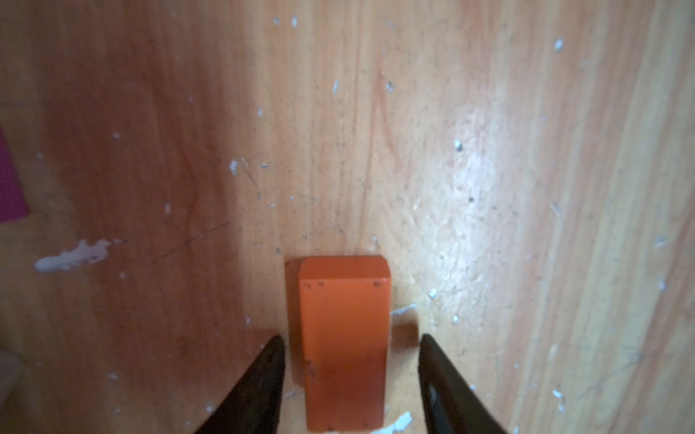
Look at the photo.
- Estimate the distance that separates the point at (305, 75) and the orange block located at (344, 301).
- roughly 6.7 cm
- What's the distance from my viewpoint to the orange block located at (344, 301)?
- roughly 7.8 cm
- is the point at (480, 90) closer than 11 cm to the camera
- yes
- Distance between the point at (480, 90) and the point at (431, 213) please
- roughly 4.0 cm
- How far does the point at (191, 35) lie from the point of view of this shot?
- roughly 7.1 cm
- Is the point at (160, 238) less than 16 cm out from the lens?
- yes
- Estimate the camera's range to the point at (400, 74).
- roughly 7.6 cm
